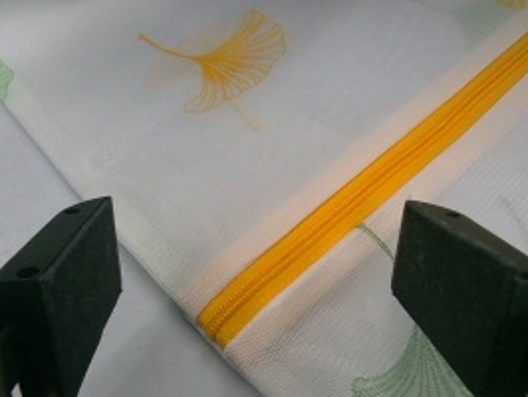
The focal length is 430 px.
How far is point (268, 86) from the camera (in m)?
0.16
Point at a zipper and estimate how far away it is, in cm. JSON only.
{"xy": [261, 282], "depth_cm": 12.8}
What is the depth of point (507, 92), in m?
0.15
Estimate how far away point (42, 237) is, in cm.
8.2
